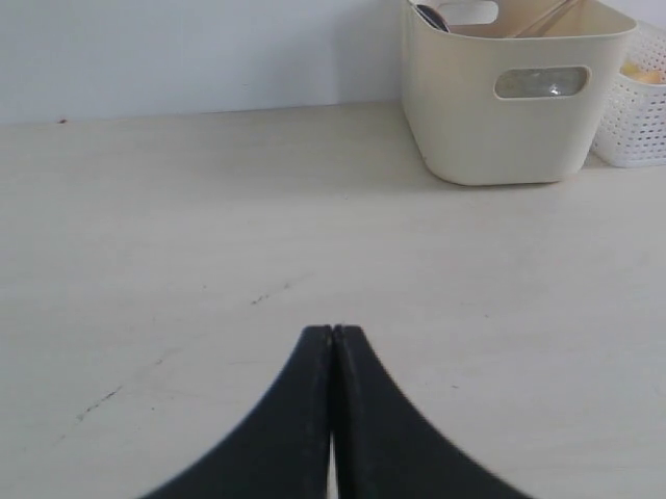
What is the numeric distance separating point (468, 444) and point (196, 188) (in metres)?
0.345

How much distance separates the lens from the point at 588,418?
0.292 m

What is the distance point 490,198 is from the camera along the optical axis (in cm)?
47.9

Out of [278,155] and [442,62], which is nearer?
[442,62]

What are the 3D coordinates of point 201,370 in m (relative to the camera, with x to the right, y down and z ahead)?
(-0.082, 0.092, 0.327)

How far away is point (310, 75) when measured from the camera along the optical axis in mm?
645

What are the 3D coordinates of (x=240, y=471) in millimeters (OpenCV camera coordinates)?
(-11, 30, 63)

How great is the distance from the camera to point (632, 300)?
366 mm

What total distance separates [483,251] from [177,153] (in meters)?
0.347

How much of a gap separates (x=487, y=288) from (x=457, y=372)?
0.084 meters

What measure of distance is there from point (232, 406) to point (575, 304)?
0.245 meters

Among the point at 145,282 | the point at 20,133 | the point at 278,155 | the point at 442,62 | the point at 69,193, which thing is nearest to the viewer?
the point at 145,282

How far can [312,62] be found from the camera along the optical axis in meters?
0.635

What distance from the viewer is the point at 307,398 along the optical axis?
8.3cm

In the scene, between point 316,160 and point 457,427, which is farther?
point 316,160

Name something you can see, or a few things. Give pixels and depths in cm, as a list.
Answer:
- cream bin (510, 115): 44.4 cm

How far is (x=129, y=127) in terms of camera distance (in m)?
0.628

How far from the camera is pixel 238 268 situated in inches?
15.97
